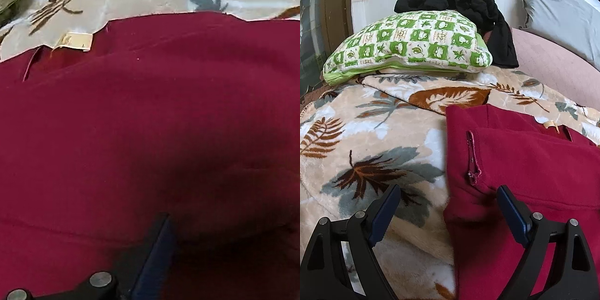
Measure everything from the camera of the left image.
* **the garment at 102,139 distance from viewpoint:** 7.2 in.
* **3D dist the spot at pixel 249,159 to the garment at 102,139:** 3.5 in.
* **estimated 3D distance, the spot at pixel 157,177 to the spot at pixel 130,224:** 1.1 in.
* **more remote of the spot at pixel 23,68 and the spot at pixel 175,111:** The spot at pixel 23,68.
